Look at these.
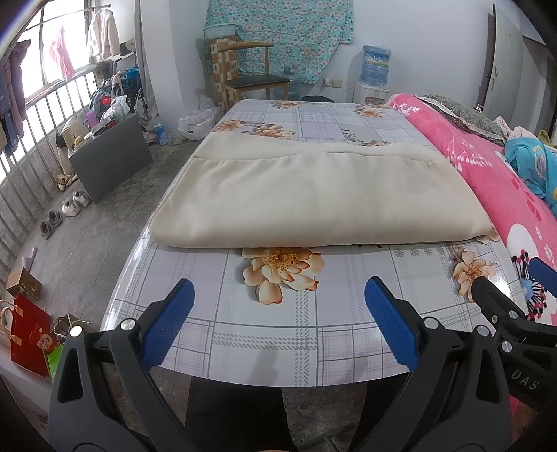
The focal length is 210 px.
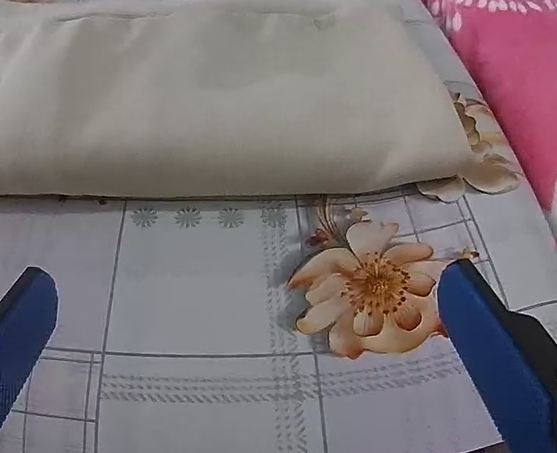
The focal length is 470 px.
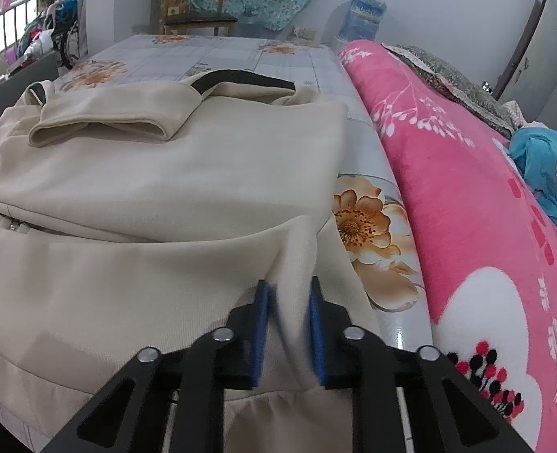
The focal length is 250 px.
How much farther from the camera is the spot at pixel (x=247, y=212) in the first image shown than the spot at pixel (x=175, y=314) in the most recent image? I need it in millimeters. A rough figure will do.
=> 132 millimeters
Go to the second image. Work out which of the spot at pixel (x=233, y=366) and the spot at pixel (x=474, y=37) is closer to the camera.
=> the spot at pixel (x=233, y=366)
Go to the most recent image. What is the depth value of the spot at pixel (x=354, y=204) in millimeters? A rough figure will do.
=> 177 millimeters
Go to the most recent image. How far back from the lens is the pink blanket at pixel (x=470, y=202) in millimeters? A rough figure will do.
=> 185 millimeters
